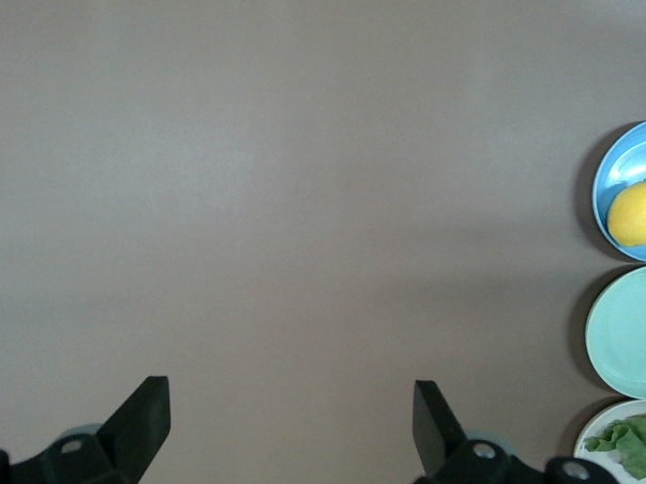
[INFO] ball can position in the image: no ball can in view
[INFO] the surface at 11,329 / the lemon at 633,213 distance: 89 centimeters
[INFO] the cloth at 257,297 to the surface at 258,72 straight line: no cloth visible
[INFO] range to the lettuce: 60 centimeters
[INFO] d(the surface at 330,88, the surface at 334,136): 7 centimeters
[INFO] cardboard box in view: no
